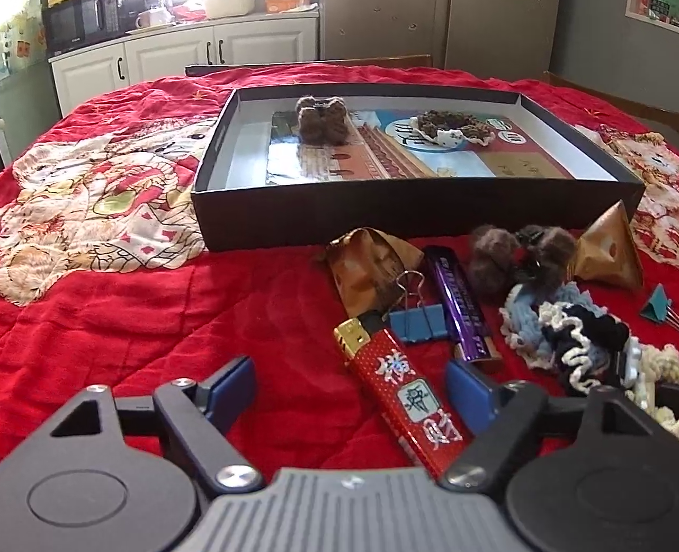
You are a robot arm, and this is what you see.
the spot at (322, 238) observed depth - 23 centimeters
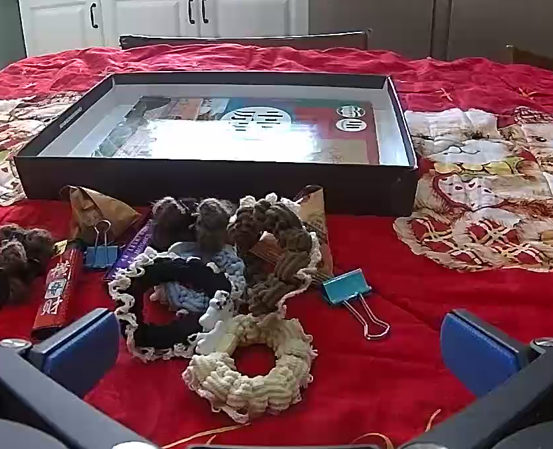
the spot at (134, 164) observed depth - 36 centimeters
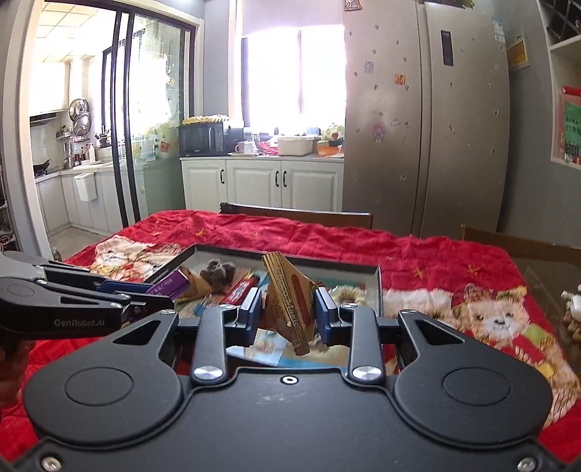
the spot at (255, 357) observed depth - 27 centimeters
